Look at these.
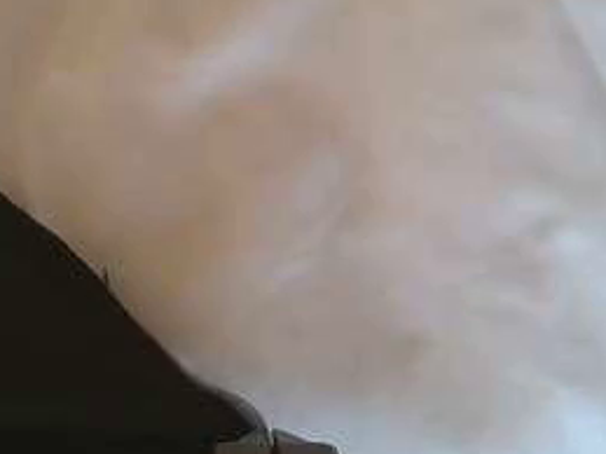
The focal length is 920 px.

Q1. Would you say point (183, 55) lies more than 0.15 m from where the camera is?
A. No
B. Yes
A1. B.

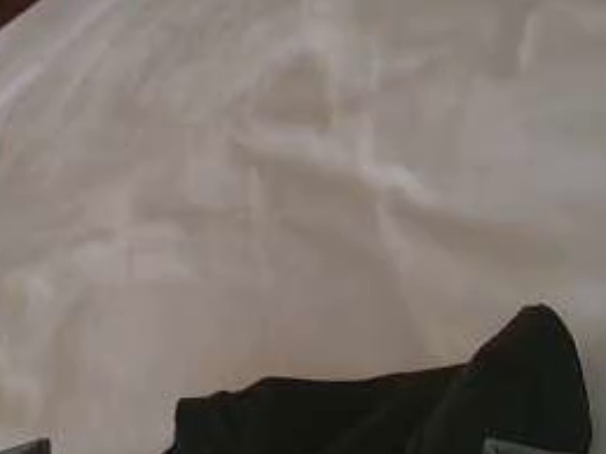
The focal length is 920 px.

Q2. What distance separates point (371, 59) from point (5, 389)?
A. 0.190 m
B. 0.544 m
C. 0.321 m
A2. C.

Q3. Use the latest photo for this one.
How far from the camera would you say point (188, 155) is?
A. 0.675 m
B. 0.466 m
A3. A.

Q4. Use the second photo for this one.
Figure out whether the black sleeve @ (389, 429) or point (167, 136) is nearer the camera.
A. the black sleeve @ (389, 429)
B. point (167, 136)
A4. A.

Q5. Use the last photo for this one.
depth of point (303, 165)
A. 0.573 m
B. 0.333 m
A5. A.

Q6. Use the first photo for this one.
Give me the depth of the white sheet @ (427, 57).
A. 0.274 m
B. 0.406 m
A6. A.

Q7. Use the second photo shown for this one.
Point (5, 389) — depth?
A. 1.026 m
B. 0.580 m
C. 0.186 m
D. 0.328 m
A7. B.

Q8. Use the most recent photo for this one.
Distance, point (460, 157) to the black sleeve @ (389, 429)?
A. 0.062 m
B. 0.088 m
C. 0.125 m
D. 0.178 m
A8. D.

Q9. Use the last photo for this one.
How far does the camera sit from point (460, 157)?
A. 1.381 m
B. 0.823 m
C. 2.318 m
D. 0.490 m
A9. D.

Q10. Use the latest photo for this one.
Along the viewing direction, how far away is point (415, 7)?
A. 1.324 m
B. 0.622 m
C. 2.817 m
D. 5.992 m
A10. B.

